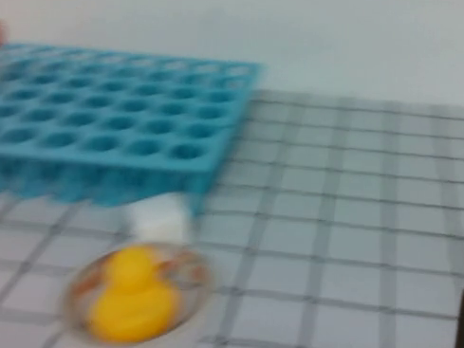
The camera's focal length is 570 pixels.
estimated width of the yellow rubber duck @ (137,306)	4cm.
